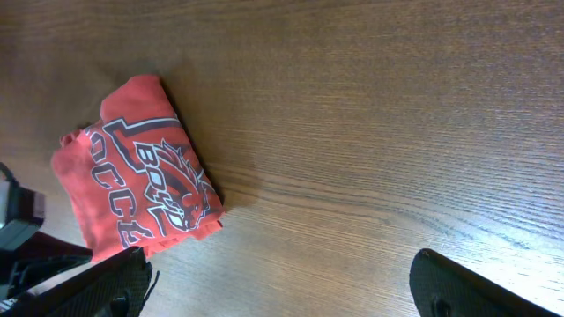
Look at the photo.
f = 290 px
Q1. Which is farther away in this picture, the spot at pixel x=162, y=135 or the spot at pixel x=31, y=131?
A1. The spot at pixel x=31, y=131.

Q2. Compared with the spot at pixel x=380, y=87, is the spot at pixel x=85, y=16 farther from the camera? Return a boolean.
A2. True

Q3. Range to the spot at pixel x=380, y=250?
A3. 25.4 centimeters.

